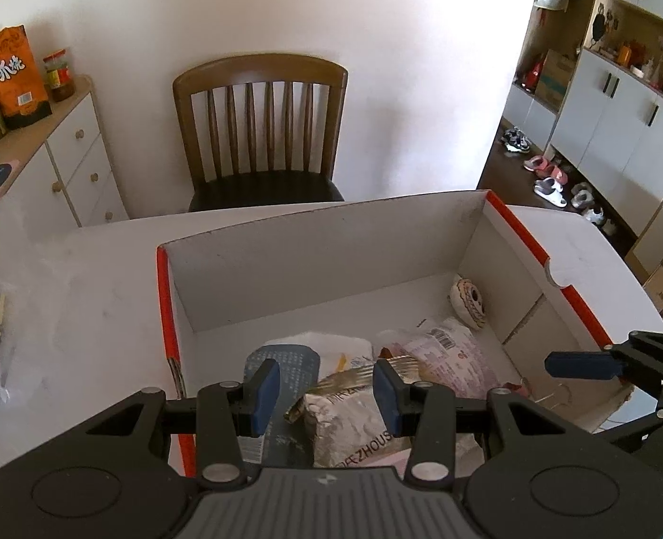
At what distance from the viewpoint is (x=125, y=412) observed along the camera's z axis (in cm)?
7.7

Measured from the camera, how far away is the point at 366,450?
0.17 m

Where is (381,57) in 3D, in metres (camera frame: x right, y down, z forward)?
(0.142, -0.598, 0.873)

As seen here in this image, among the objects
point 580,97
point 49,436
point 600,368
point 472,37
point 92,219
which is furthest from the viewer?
point 580,97

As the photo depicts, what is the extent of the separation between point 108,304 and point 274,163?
32.04 inches

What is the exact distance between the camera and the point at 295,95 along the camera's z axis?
0.91m

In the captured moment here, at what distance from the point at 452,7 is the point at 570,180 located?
6.104 ft

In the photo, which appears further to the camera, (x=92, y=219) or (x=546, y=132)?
(x=546, y=132)

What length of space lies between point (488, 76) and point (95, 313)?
119.0 cm

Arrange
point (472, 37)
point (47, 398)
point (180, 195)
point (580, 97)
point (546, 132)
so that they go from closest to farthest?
point (47, 398) < point (472, 37) < point (180, 195) < point (580, 97) < point (546, 132)

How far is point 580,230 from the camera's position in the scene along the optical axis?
461 millimetres

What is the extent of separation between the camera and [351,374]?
0.21m

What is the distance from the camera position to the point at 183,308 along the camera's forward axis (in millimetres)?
262

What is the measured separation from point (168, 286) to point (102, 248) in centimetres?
22.8

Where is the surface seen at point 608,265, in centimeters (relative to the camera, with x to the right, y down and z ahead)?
(41.7, -1.1, 41.7)

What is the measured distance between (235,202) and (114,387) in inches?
29.36

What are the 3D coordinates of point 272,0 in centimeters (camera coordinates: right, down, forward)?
(-14.3, -67.5, 69.7)

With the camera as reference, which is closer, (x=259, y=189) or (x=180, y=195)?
(x=259, y=189)

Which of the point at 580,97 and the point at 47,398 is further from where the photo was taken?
the point at 580,97

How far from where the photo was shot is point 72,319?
11.35 inches

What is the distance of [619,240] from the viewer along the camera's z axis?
167.5 centimetres

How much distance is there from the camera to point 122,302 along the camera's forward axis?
310mm

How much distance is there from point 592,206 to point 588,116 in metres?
0.59
